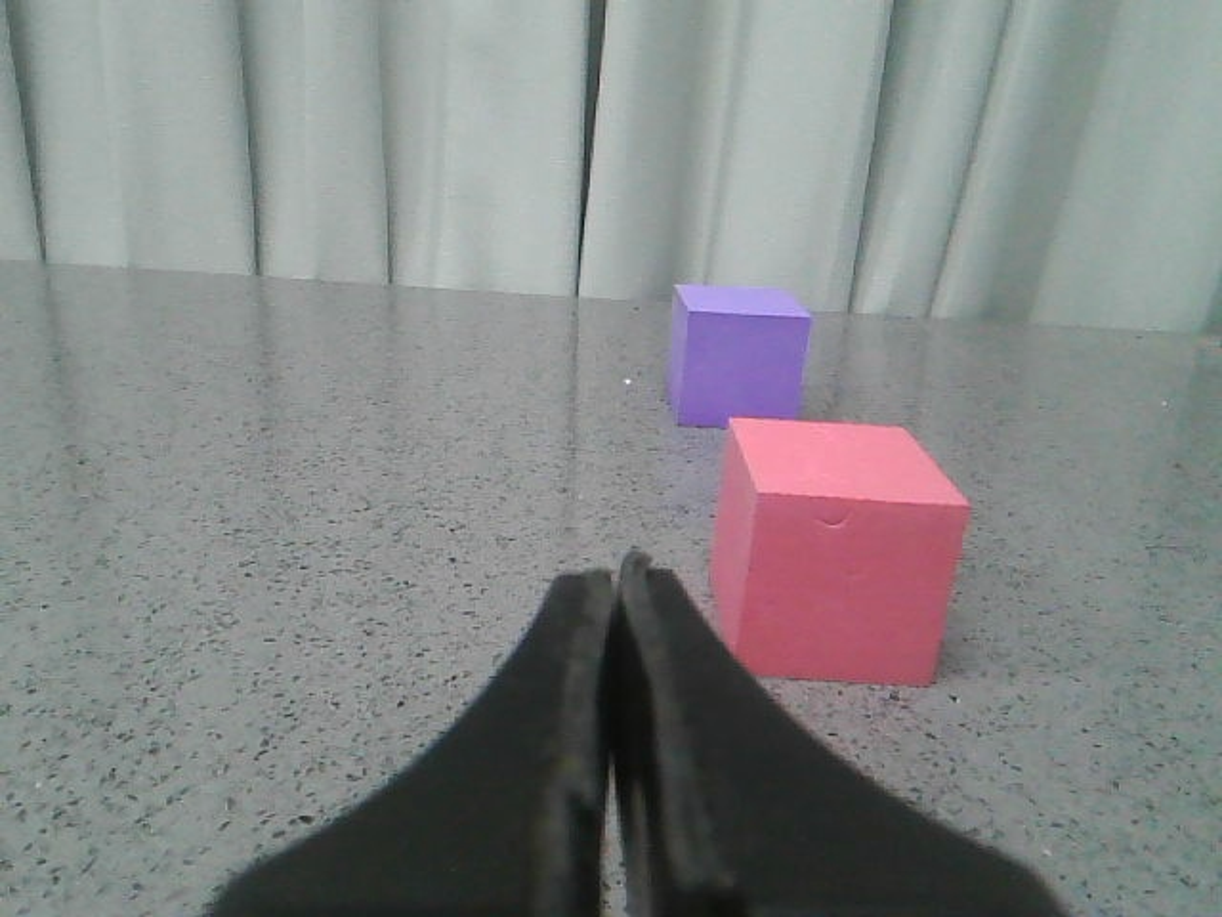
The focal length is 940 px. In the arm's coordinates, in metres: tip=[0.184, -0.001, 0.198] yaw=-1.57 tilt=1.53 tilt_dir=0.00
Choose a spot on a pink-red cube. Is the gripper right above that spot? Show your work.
Pink-red cube: at (837, 535)
Where the gripper would land: below the image
Gap right in the image ≈ 0.069 m
Gap up in the image ≈ 0.138 m
Image right, in the arm's axes = (cos(yaw), sin(yaw)) = (cos(-1.57), sin(-1.57)) = (0.001, -1.000)
Image up, in the arm's axes = (-sin(yaw), cos(yaw)) = (1.000, 0.001)
Move = gap right * image right + gap up * image up = 0.069 * (0.001, -1.000) + 0.138 * (1.000, 0.001) = (0.138, -0.069) m
Target = tip + move = (0.184, -0.001) + (0.138, -0.069) = (0.322, -0.070) m
Length of the move = sqrt(0.138^2 + (-0.069)^2) = 0.154 m
Lined up (within 0.02 m)? 0.154 >= 0.02, so no
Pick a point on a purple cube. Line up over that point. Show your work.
Purple cube: at (739, 339)
Where the gripper would land: below the image
Gap right in the image ≈ 0.071 m
Gap up in the image ≈ 0.345 m
Image right, in the arm's axes = (cos(yaw), sin(yaw)) = (cos(-1.57), sin(-1.57)) = (0.001, -1.000)
Image up, in the arm's axes = (-sin(yaw), cos(yaw)) = (1.000, 0.001)
Move = gap right * image right + gap up * image up = 0.071 * (0.001, -1.000) + 0.345 * (1.000, 0.001) = (0.345, -0.071) m
Target = tip + move = (0.184, -0.001) + (0.345, -0.071) = (0.529, -0.072) m
Length of the move = sqrt(0.345^2 + (-0.071)^2) = 0.352 m
Already lined up (within 0.02 m)? 0.352 >= 0.02, so no
